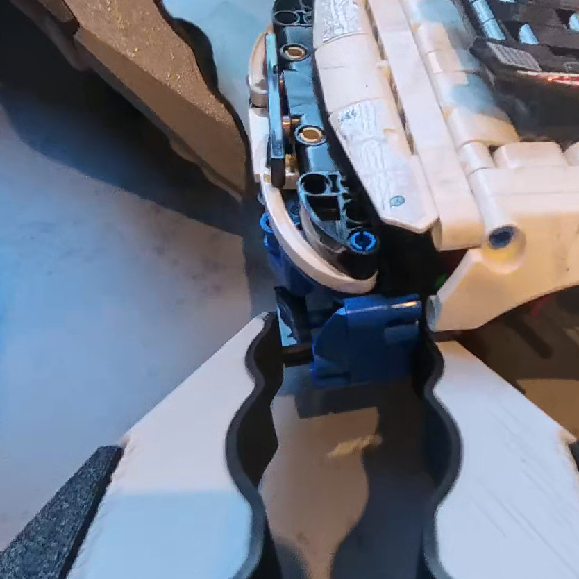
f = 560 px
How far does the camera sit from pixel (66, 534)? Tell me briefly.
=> About 7.6 centimetres.
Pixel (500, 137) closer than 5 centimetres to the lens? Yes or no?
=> No.
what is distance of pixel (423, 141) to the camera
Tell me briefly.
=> 12.0 centimetres or so.
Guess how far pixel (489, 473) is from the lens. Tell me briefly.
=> Around 8.2 centimetres.
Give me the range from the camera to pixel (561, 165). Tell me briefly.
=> 11.5 centimetres from the camera.
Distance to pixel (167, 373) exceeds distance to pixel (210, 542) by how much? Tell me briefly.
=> 9.8 centimetres farther.
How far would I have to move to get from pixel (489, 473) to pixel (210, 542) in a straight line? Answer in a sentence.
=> I get 4.4 centimetres.
